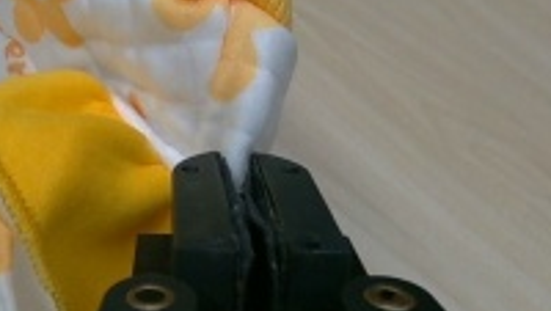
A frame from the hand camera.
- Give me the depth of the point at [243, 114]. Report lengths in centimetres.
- About 10.1 centimetres from the camera.
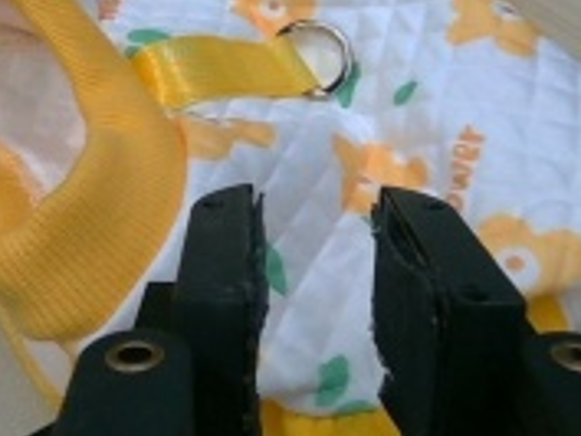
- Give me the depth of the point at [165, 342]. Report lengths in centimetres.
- About 6.9 centimetres from the camera.
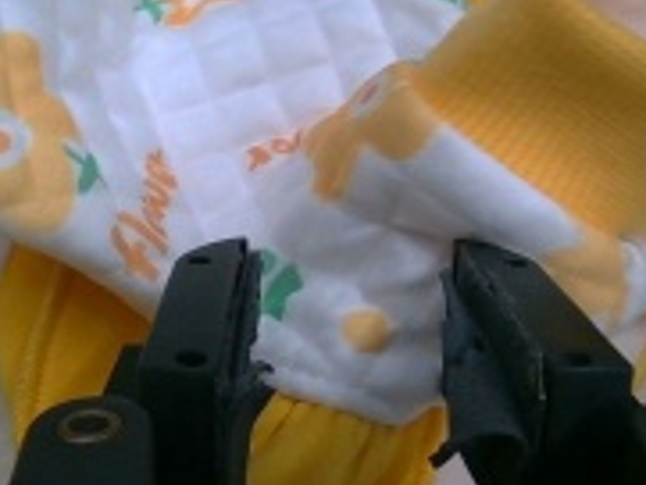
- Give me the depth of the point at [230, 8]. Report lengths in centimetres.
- About 15.1 centimetres from the camera.
